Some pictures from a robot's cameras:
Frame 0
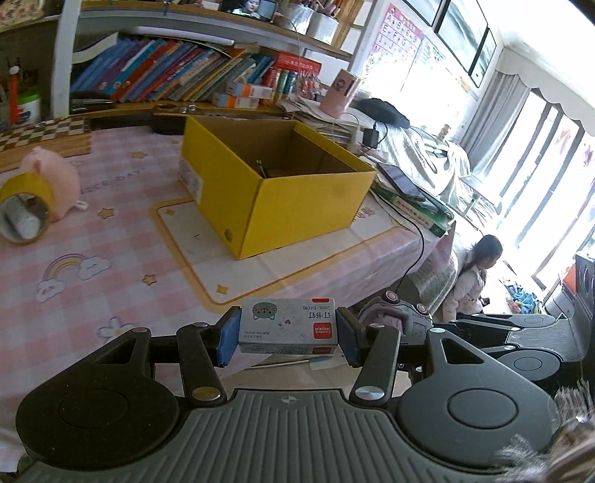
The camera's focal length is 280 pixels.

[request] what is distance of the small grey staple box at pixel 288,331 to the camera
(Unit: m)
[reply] Approximately 0.138 meters.
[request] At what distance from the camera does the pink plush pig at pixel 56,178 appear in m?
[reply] Approximately 0.262 meters.
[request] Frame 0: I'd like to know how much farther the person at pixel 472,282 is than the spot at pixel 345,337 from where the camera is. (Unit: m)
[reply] Approximately 1.269 meters.
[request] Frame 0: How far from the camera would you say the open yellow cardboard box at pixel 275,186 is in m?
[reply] Approximately 0.297 meters.
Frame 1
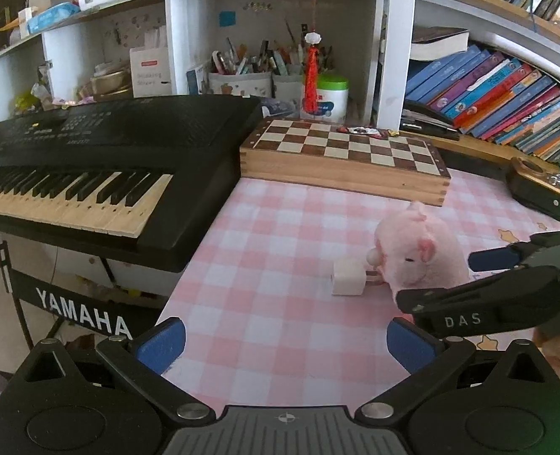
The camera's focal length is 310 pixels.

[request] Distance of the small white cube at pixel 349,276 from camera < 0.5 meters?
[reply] Yes.
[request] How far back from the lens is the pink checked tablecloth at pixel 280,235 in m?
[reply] Approximately 0.343 meters.
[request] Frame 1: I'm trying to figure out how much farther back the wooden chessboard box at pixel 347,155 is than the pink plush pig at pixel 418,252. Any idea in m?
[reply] Approximately 0.198 meters.
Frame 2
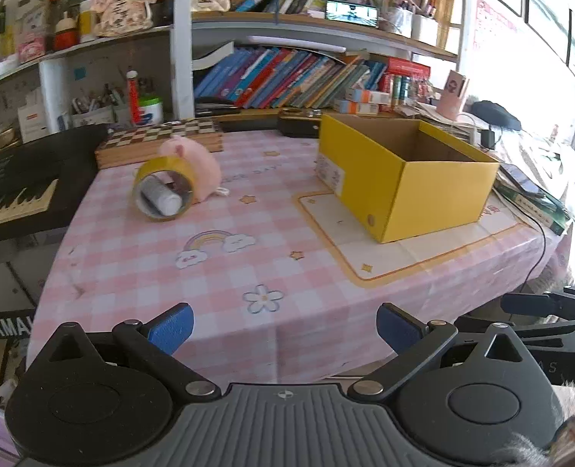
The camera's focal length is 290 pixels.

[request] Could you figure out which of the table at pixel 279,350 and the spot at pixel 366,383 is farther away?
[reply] The table at pixel 279,350.
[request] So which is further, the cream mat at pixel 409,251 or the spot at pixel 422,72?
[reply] The spot at pixel 422,72.
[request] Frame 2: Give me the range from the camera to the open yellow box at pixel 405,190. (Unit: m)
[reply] Approximately 0.319 meters.
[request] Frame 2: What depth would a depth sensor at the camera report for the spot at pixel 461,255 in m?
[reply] Approximately 0.356 meters.
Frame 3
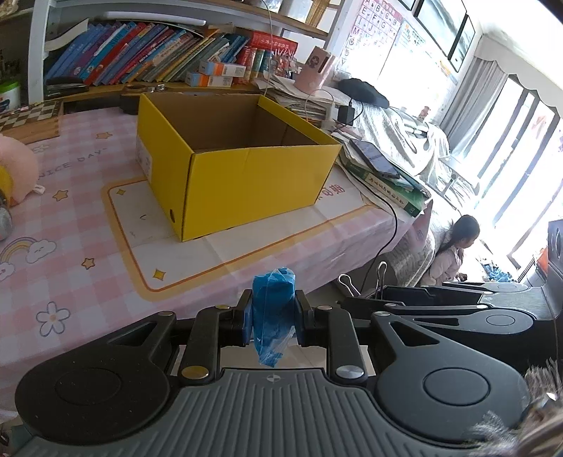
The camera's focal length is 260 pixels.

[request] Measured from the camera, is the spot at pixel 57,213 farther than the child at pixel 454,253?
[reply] No.
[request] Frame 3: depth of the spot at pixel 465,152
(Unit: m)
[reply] Approximately 2.940 meters.
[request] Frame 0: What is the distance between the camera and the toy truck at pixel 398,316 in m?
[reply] Approximately 0.191 meters.
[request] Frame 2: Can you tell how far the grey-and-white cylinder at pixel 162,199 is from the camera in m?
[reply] Approximately 0.357 meters.
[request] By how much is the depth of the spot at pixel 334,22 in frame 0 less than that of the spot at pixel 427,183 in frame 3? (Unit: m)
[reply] 1.300 meters.
